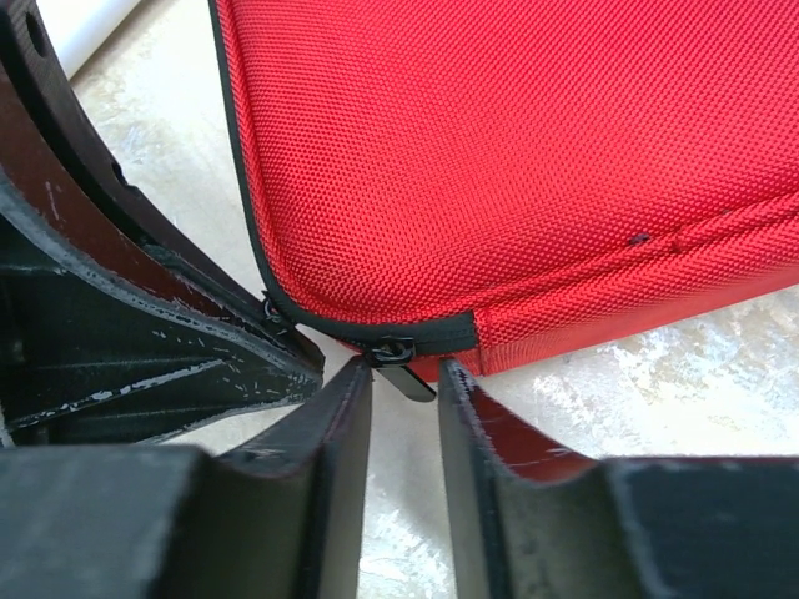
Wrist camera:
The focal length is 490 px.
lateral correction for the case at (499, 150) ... right
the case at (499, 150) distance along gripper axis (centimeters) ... 3.5
